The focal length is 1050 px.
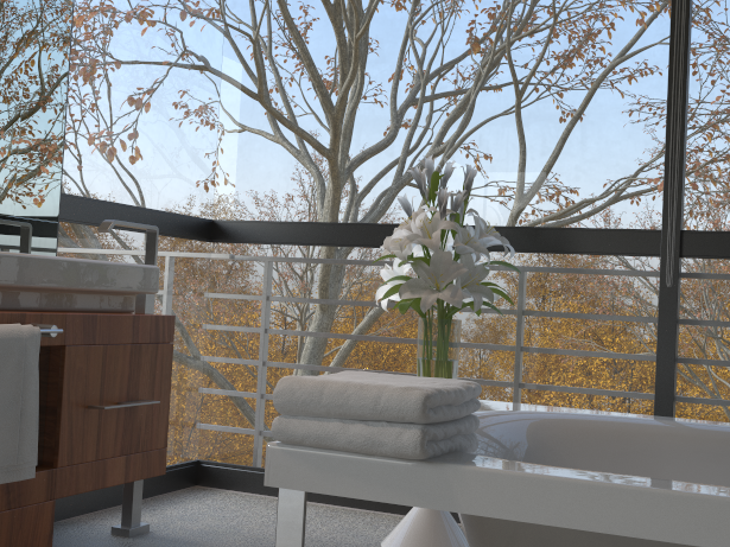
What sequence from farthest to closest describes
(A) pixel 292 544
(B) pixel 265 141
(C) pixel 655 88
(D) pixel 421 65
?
1. (D) pixel 421 65
2. (B) pixel 265 141
3. (C) pixel 655 88
4. (A) pixel 292 544

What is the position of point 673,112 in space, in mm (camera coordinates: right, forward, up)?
(1046, 3585, 548)

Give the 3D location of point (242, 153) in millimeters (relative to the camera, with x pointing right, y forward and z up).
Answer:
(-807, 6912, 791)

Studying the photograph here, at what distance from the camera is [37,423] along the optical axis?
2502 millimetres

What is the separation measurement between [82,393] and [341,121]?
14526 mm

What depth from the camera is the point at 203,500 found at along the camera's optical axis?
3.98 m

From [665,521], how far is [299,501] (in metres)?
0.66

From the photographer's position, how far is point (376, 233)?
4.01 m

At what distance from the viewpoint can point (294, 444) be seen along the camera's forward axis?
6.52 feet

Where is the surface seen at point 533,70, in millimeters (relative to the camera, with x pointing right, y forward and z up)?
(2543, 15900, 3066)

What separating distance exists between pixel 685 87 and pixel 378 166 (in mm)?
2926

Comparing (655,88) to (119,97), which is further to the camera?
(119,97)

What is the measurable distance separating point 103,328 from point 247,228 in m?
1.42

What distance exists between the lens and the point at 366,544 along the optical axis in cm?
342

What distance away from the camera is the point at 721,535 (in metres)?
1.68

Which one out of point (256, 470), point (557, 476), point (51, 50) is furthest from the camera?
point (256, 470)

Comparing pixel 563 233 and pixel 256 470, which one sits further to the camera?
pixel 256 470

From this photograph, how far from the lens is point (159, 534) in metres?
3.38

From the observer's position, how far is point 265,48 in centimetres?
1982

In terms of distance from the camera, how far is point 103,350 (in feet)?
9.44

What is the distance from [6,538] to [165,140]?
4.06 meters

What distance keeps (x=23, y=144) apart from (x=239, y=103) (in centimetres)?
377

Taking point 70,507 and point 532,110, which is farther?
point 532,110
